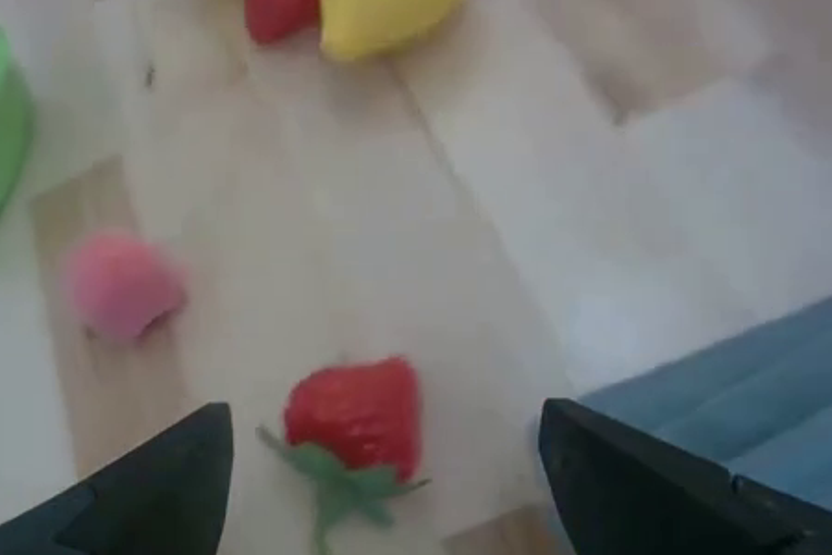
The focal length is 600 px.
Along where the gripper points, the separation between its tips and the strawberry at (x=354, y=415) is 2 centimetres.
